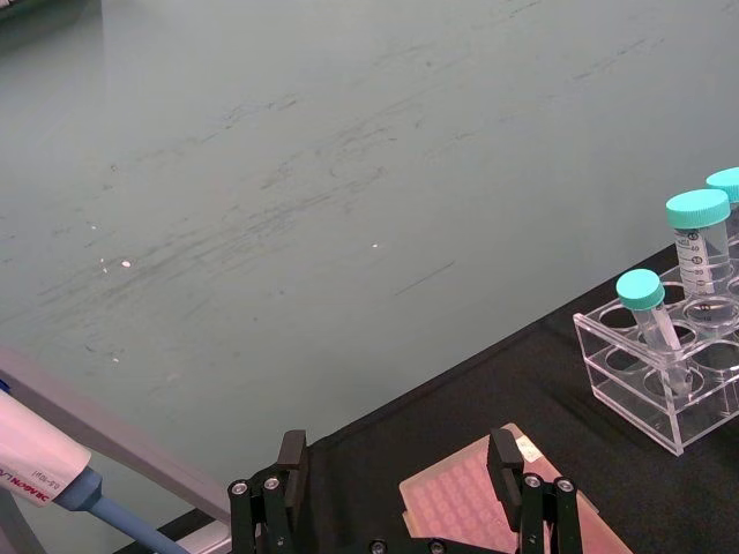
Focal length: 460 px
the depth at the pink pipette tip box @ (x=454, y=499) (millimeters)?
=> 368 mm from the camera.
